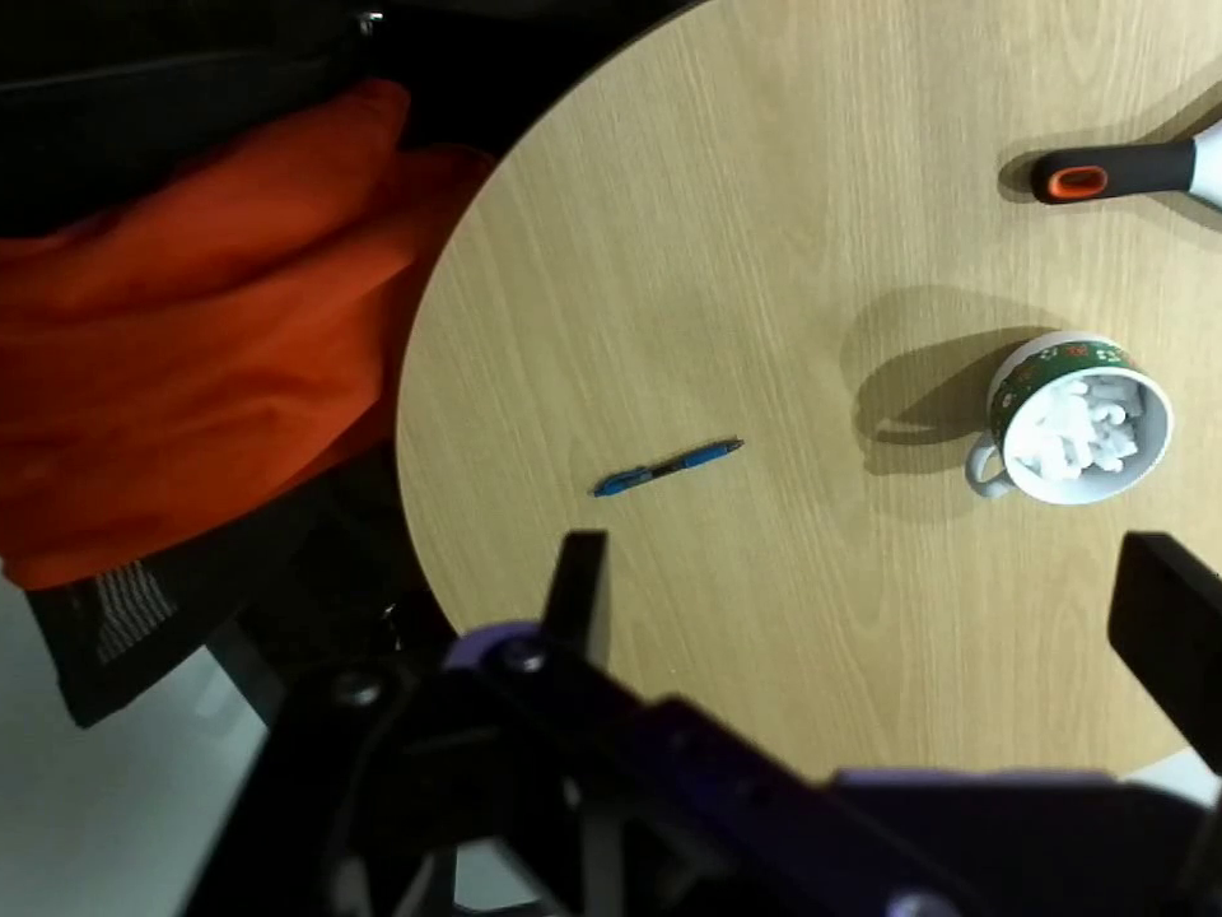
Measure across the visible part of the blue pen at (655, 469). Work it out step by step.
Physical size ≈ 14.1 cm
Endpoints: (592, 491), (742, 441)
Size in pixels = √((742 - 592)² + (491 - 441)²) = 158 px
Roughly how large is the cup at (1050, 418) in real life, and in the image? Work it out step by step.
Physical size ≈ 13.3 cm
Endpoints: (988, 399), (1163, 454)
Size in pixels = √((1163 - 988)² + (454 - 399)²) = 183 px
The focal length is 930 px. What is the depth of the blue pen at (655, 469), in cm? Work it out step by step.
Distance = focal length · physical size / size in pixels = 930 · 14.1 / 158 = 83.0 cm
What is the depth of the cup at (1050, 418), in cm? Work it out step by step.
Distance = focal length · physical size / size in pixels = 930 · 13.3 / 183 = 67.6 cm
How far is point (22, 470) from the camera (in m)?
0.552
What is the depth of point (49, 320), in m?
0.523
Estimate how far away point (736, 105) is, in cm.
63.3
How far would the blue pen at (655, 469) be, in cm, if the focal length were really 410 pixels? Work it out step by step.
Distance = focal length · physical size / size in pixels = 410 · 14.1 / 158 = 36.6 cm
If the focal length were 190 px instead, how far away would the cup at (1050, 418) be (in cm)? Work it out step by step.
Distance = focal length · physical size / size in pixels = 190 · 13.3 / 183 = 13.8 cm
